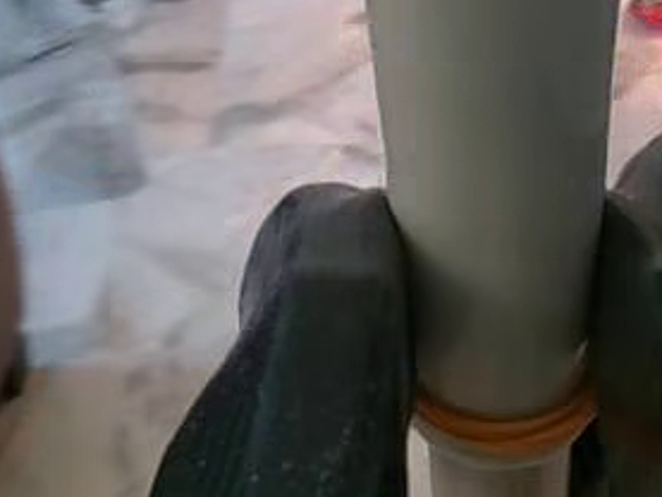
Depth reading at the point at <409, 1>?
Approx. 2.9 inches.
Depth of the point at <381, 223> from the viewer?
Approx. 3.4 inches.
Please report the distance between the lens and the point at <445, 347>.
Approx. 3.7 inches.
Is the point at <507, 51> more than 6 inches from where the picture was taken?
No.
